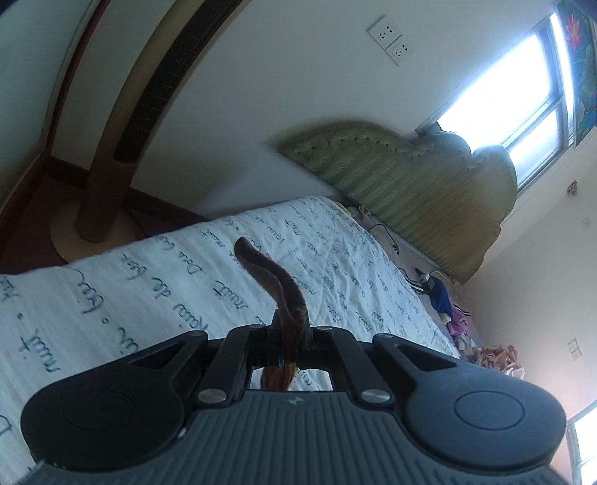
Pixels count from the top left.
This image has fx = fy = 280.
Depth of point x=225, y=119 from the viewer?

31 in

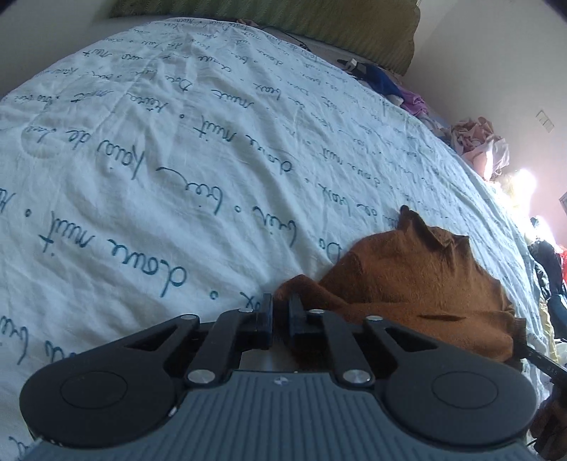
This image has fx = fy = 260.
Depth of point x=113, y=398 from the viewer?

2 in

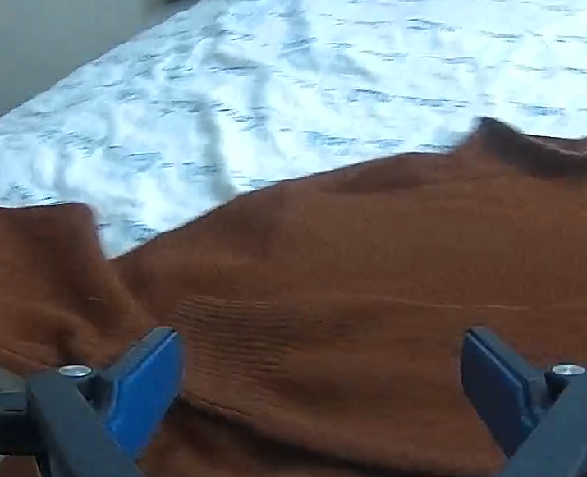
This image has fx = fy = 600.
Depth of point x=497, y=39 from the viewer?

20 in

